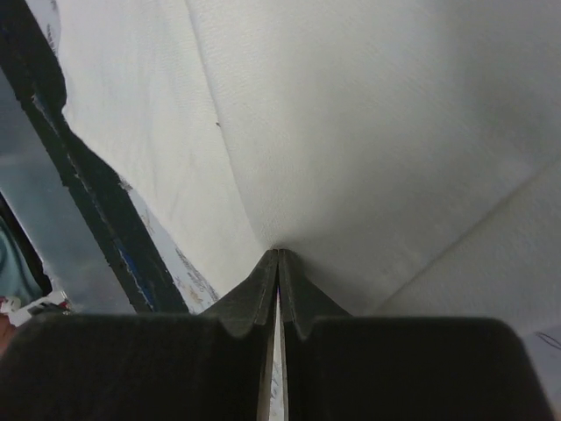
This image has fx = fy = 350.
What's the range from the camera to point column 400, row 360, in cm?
3.1 cm, roughly.
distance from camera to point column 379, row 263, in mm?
Its depth is about 121 mm.
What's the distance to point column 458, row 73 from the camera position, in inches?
Its depth is about 3.2 in.
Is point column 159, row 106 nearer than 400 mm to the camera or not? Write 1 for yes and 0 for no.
1
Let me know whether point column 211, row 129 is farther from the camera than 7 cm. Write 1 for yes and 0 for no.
1
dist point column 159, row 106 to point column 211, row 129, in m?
About 0.038 m apart.
